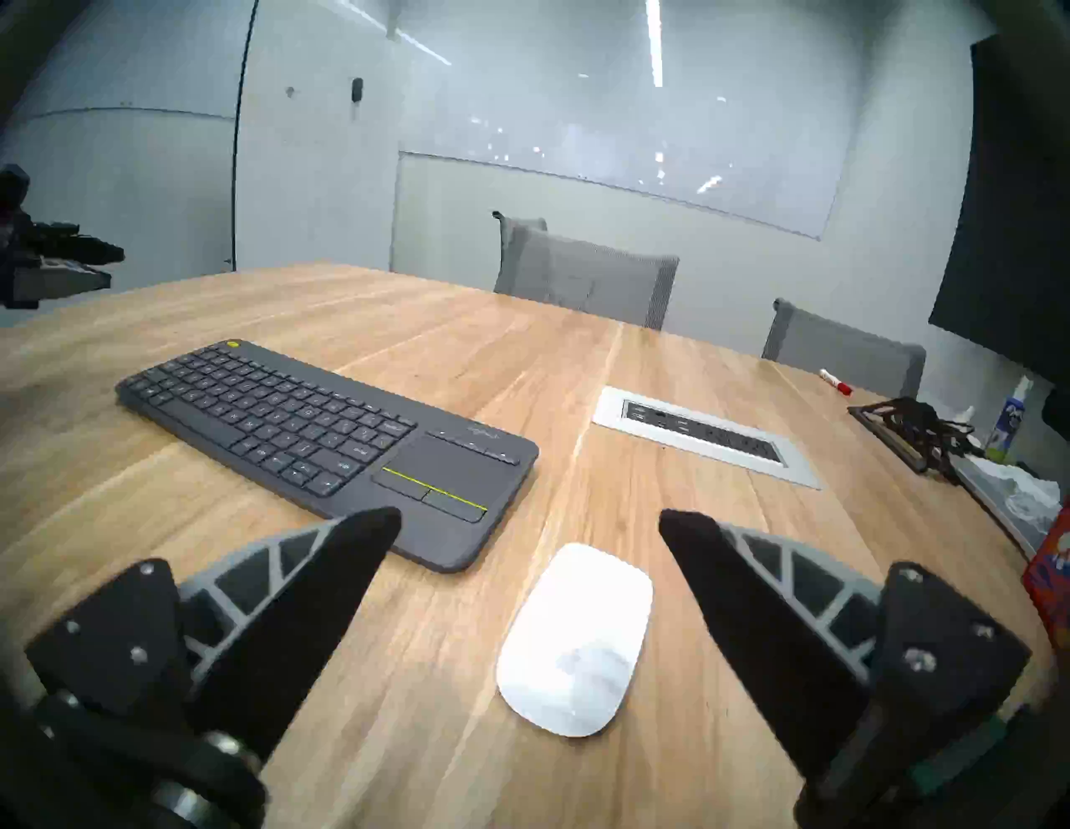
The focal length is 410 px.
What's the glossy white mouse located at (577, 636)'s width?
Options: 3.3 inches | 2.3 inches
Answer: 2.3 inches
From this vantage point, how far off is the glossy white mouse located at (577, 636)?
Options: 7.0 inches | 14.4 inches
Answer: 7.0 inches
